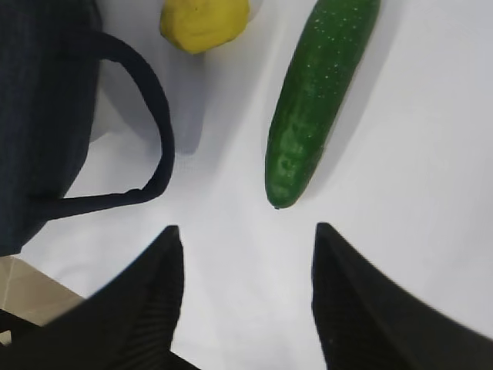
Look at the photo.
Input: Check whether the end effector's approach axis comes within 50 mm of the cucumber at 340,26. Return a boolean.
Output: False
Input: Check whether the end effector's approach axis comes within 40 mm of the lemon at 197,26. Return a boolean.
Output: False
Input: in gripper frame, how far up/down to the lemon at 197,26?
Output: Up 5.6 cm
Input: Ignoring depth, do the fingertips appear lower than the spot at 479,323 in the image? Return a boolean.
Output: False
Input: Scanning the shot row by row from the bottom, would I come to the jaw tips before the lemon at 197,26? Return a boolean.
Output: True
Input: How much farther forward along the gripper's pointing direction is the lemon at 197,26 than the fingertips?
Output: 17.3 cm
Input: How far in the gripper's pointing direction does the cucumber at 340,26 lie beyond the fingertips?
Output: 14.5 cm
